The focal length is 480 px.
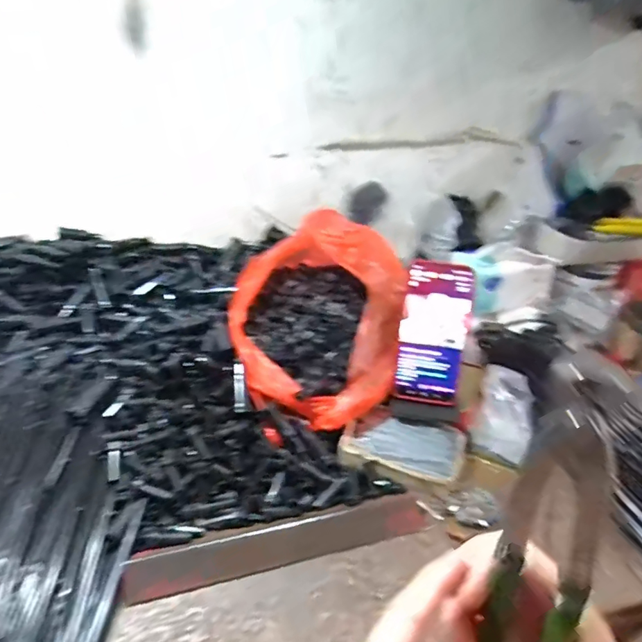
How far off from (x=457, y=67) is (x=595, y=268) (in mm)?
414

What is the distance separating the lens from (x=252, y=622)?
0.423 metres

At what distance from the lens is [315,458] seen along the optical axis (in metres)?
0.545

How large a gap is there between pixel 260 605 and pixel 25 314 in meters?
0.509

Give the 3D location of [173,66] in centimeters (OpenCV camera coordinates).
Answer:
(-21.9, -37.7, 72.0)

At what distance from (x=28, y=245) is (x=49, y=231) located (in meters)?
0.043

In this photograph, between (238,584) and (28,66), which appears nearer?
(238,584)

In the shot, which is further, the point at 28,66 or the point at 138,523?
the point at 28,66

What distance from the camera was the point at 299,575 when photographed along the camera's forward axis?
455 millimetres

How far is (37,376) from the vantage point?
58.1cm

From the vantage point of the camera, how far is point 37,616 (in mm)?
383

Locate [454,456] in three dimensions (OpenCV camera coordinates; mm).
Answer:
(156, 158, 565)

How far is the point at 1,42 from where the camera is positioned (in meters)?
0.672

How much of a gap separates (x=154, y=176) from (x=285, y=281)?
30.7 centimetres

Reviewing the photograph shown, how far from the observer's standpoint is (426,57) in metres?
0.792

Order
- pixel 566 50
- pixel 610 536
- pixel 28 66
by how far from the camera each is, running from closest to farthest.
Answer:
pixel 610 536 < pixel 28 66 < pixel 566 50

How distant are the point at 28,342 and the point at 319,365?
1.333ft

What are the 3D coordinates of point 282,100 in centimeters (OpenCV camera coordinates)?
(-6.0, -34.1, 75.1)

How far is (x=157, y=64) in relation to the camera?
2.352 feet

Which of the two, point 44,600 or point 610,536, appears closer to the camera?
point 44,600

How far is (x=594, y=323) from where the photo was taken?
0.822 m

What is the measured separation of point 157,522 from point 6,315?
15.36 inches

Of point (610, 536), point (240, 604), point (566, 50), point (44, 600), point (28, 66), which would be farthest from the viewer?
point (566, 50)
